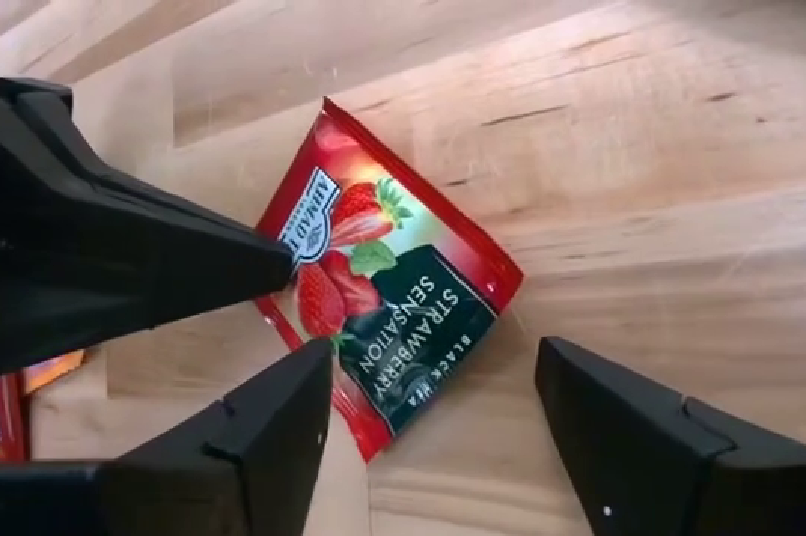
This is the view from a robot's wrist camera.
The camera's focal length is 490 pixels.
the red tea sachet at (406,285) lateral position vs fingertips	0.01 m left.
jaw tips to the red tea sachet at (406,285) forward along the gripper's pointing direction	0.02 m.
